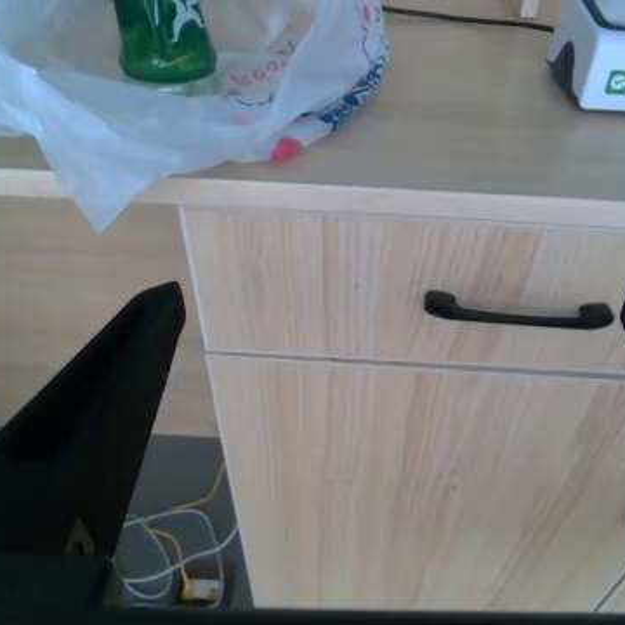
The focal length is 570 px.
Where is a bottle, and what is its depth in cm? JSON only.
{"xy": [167, 58], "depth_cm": 38.3}
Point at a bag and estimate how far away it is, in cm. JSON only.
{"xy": [32, 80], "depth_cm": 26.3}
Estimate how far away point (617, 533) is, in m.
0.601
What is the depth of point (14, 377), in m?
1.152
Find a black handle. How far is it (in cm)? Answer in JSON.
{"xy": [596, 318], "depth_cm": 38.5}
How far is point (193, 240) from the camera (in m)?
0.360
